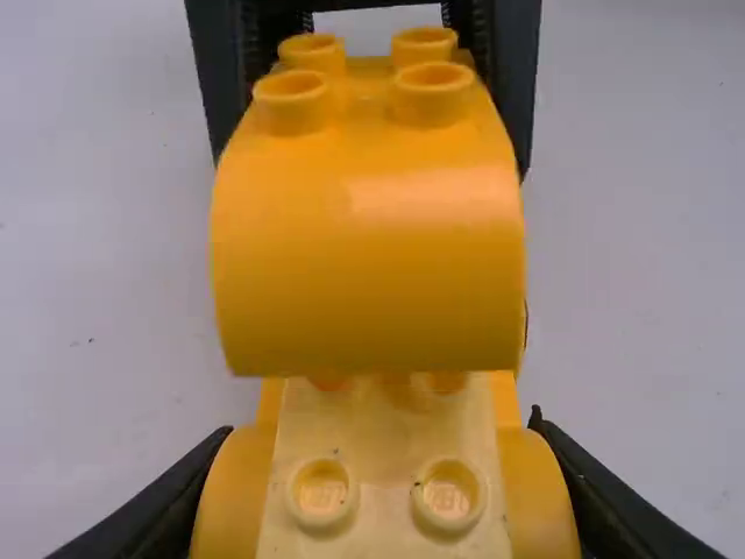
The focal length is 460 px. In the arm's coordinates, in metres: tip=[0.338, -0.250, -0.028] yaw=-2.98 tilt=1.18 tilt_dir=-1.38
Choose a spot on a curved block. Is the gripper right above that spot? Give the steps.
Curved block: at (366, 268)
Where the gripper would land: (384, 448)
Error right in the picture ≈ 0.002 m
Error up in the picture ≈ -0.004 m
Picture right, in the arm's axes = (cos(yaw), sin(yaw)) = (cos(-2.98), sin(-2.98)) = (-0.987, -0.161)
Picture up, in the arm's axes = (-sin(yaw), cos(yaw)) = (0.161, -0.987)
Move = error right * picture right + error up * picture up = 0.002 * (-0.987, -0.161) + (-0.004) * (0.161, -0.987) = (-0.003, 0.004) m
New position = tip + move = (0.338, -0.250) + (-0.003, 0.004) = (0.335, -0.246) m
Length of the move = sqrt((-0.003)^2 + 0.004^2) = 0.005 m
Lined up (within 0.02 m)? 0.005 < 0.02, so yes
